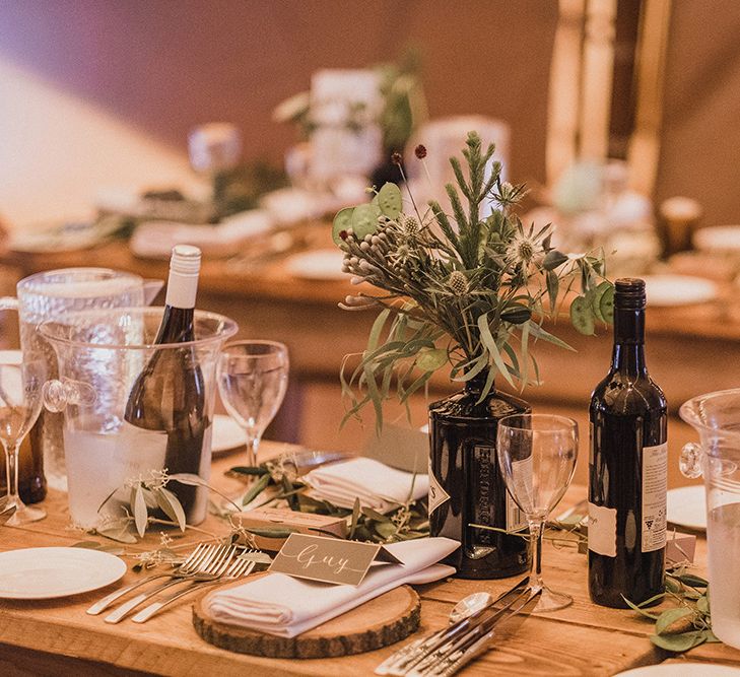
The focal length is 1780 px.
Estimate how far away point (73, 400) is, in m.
1.849
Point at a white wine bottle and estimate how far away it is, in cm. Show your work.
Location: (177, 385)
Edge pixels: (175, 247), (191, 523)
Apparent size = √((191 − 175)² + (523 − 247)²) = 276 px
Real size ≈ 29.1 cm
Depth = focal length × real size / apparent size = 1780 × 29.1 / 276 = 187.7 cm
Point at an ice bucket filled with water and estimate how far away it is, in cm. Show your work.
Location: (134, 405)
Edge pixels: (124, 513), (140, 308)
Apparent size = √((140 − 124)² + (513 − 308)²) = 206 px
Real size ≈ 21.6 cm
Depth = focal length × real size / apparent size = 1780 × 21.6 / 206 = 186.6 cm
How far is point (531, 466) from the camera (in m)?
1.611
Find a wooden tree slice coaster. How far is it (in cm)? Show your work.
Location: (325, 636)
Edge pixels: (203, 638), (418, 620)
Apparent size = √((418 − 203)² + (638 − 620)²) = 216 px
Real size ≈ 19.0 cm
Depth = focal length × real size / apparent size = 1780 × 19.0 / 216 = 156.6 cm
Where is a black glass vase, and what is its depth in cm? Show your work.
Location: (474, 483)
Edge pixels: (466, 384), (486, 577)
Apparent size = √((486 − 466)² + (577 − 384)²) = 194 px
Real size ≈ 18.8 cm
Depth = focal length × real size / apparent size = 1780 × 18.8 / 194 = 172.5 cm
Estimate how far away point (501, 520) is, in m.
1.724
